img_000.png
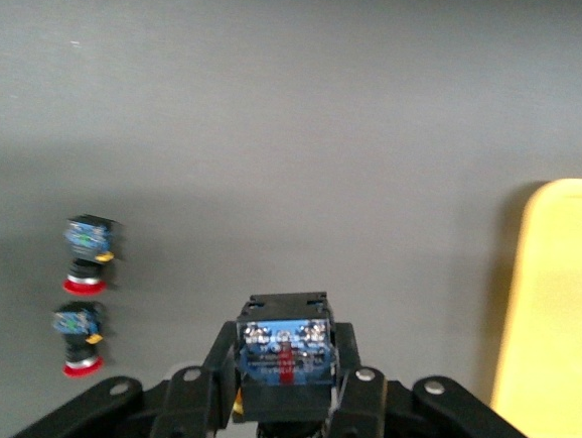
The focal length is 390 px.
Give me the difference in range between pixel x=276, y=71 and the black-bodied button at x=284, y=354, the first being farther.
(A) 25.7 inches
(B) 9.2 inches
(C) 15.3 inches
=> B
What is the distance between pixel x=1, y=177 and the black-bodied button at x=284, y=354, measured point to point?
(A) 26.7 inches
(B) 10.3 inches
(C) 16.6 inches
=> C
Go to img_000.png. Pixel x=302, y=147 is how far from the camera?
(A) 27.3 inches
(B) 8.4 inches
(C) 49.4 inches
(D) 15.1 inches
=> D
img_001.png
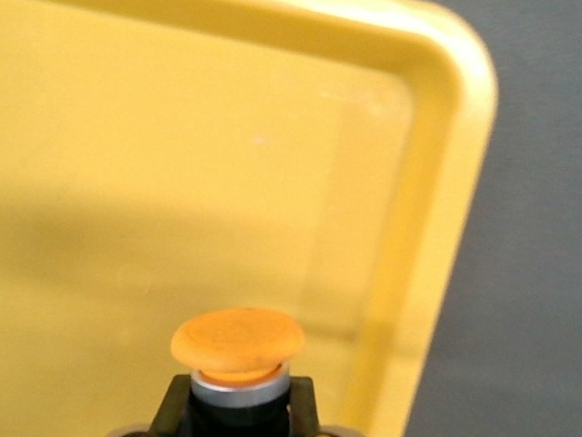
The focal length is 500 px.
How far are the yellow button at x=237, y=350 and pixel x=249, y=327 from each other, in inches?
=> 0.5 inches.
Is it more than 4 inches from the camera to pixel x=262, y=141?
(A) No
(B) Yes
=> B
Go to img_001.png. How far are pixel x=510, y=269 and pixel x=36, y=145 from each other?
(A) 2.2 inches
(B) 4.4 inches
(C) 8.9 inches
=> C
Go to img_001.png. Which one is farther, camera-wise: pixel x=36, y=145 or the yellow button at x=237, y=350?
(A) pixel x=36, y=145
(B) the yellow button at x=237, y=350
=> A
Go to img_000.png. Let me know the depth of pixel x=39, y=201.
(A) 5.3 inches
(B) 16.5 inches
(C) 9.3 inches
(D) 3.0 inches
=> B
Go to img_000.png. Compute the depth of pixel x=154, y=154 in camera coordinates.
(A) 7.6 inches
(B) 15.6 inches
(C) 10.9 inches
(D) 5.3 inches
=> B
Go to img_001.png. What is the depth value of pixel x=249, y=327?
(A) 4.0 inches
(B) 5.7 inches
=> B
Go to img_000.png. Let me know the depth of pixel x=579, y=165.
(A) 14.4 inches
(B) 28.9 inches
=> A
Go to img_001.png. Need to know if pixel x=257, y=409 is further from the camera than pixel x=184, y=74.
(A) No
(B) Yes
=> A
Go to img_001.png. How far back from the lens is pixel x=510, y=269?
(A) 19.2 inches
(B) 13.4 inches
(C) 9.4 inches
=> C
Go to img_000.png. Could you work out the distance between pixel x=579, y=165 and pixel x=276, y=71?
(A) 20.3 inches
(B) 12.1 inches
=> B
